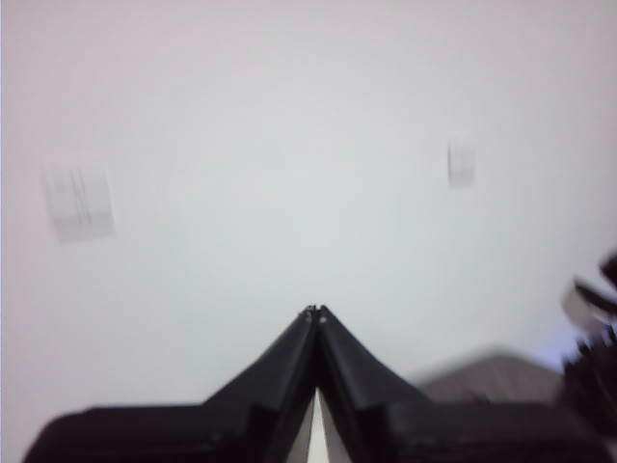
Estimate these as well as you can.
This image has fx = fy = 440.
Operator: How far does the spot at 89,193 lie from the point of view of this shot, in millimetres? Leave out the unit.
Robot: 664
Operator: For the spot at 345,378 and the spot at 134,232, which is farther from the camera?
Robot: spot at 134,232
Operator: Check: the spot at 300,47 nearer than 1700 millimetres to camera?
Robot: yes
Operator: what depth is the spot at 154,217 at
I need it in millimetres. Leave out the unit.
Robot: 713
